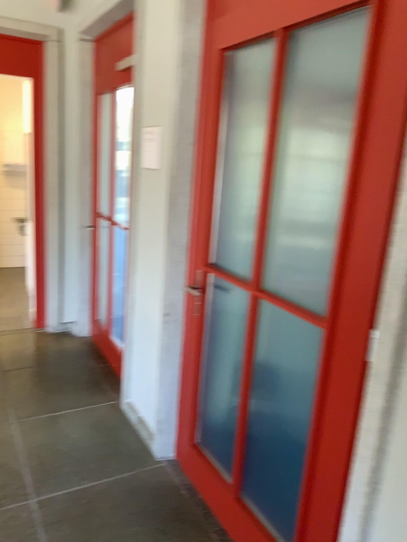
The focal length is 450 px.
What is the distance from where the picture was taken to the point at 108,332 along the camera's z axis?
356cm

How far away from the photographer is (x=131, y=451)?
7.92ft

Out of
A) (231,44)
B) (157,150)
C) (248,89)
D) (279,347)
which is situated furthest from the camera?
(157,150)

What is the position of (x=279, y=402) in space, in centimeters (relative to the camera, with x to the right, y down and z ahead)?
(28, 50, 163)

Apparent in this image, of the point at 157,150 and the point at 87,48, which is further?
the point at 87,48

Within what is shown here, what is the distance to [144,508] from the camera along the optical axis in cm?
202

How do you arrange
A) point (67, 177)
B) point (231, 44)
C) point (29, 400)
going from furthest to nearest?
point (67, 177), point (29, 400), point (231, 44)

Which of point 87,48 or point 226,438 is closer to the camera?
point 226,438

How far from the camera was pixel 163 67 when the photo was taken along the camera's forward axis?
2215 mm

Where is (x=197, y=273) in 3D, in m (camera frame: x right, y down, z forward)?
(-0.03, 0.04, 2.07)

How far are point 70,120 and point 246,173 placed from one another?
213 cm

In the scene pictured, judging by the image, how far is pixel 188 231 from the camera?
208cm

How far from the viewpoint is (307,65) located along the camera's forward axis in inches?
97.4

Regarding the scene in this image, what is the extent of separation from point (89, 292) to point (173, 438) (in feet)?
5.67

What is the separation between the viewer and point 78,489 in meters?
2.11

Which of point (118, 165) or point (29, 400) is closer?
point (29, 400)

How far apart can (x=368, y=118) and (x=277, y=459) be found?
120 centimetres

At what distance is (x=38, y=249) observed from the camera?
3869 mm

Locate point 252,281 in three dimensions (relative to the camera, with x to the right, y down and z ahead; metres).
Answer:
(0.18, 0.06, 1.66)

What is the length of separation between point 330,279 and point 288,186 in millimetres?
378

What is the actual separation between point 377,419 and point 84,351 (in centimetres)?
289

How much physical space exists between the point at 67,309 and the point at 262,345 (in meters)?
2.77

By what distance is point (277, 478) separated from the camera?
1647mm
